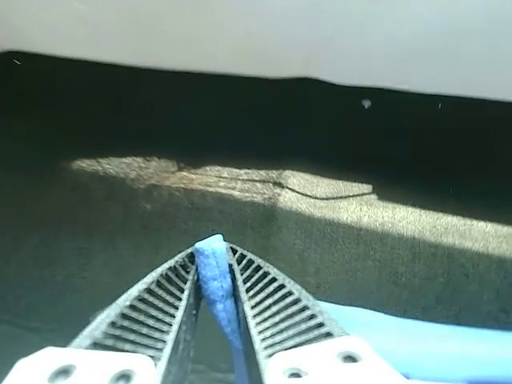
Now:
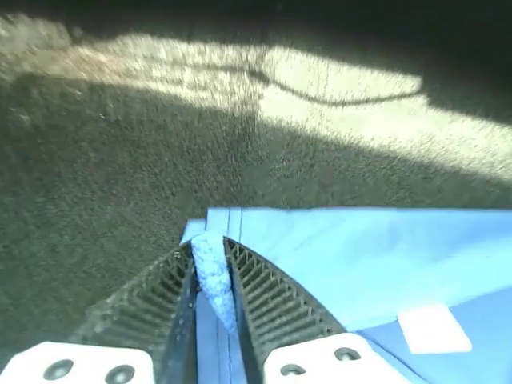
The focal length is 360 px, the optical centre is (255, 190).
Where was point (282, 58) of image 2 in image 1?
[291, 175]
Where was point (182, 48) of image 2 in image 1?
[236, 171]
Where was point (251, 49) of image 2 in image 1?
[274, 171]
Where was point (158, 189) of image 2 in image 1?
hidden
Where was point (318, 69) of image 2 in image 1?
[312, 181]
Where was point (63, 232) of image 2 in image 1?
hidden
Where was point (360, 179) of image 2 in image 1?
[338, 240]
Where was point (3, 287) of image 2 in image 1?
hidden
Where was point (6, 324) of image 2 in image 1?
hidden
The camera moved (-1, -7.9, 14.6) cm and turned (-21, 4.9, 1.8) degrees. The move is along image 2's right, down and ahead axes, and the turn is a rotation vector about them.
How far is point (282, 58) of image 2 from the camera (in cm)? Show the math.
Match in image 1: (291, 175)
Lens distortion: small
Without the rotation = (291, 175) rotated by (21, -4.9, -1.8) degrees = (259, 34)
Parallax in y = 34 - 58 = -24 px
Pixels from centre = 34 - 190 = -156 px
Depth = (focal length × move down - pixels from centre × move ahead) / parallax = (360 × (-7.9) - (-156) × 14.6) / (-24) = (-2844 - (-2277.6)) / (-24) = -566.4 / (-24) = 23.6 cm
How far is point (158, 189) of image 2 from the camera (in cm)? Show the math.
Match in image 1: hidden, so can't triangulate
Depth ≈ 22.5 cm
